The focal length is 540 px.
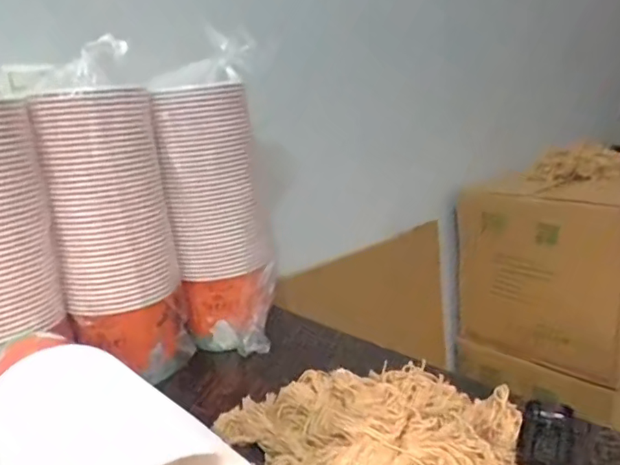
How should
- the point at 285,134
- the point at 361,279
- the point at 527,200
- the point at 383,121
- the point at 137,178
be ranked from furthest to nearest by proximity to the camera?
the point at 361,279
the point at 527,200
the point at 285,134
the point at 383,121
the point at 137,178

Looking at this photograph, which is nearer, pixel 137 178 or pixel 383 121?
pixel 137 178

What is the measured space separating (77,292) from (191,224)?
18.4 cm

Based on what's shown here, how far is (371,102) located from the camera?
93.1 cm

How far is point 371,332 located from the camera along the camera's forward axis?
184.2cm

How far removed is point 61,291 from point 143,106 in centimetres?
27.4

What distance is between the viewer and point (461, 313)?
1548 millimetres

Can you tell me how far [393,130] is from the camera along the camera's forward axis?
3.458 ft

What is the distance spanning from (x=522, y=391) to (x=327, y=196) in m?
0.846

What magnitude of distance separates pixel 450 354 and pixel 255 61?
3.731 feet

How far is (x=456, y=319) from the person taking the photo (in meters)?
1.569

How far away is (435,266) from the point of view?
59.19 inches

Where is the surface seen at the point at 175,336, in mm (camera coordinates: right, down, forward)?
(-205, 159, 822)

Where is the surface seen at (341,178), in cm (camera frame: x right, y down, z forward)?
(7.9, -13.4, 134.8)

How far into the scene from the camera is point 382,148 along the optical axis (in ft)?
3.793

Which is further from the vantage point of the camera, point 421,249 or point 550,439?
point 421,249

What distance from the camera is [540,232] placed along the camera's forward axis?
1.536 metres

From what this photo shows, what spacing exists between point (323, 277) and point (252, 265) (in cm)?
84.2

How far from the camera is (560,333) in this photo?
1683mm

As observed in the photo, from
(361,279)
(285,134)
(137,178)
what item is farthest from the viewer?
(361,279)

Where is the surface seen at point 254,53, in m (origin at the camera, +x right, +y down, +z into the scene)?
(-0.084, -0.272, 0.821)

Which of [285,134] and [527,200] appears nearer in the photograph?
[285,134]

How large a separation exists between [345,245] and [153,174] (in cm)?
94.0
